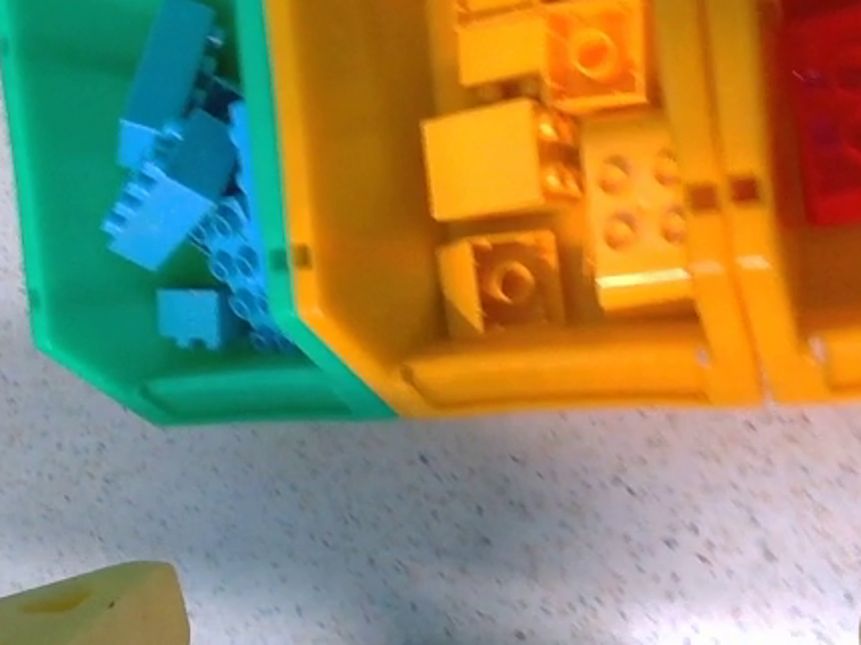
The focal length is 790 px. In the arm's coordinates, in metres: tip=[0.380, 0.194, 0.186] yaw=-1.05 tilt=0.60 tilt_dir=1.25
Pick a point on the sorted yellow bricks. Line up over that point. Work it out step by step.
Sorted yellow bricks: pixel (561, 127)
Where the gripper would land: (726, 416)
Gap right in the picture ~ -0.051 m
Gap up in the picture ~ 0.087 m
Picture right, in the arm's axes = (cos(yaw), sin(yaw)) = (cos(-1.05), sin(-1.05)) = (0.498, -0.867)
Picture up, in the arm's axes = (-sin(yaw), cos(yaw)) = (0.867, 0.498)
Move = gap right * picture right + gap up * picture up = -0.051 * (0.498, -0.867) + 0.087 * (0.867, 0.498) = (0.050, 0.088) m
Goal = tip + move = (0.380, 0.194) + (0.050, 0.088) = (0.430, 0.282) m
Distance to move = sqrt(0.050**2 + 0.088**2) = 0.101 m
Lined up to begin with (within 0.02 m)? 0.101 >= 0.02, so no
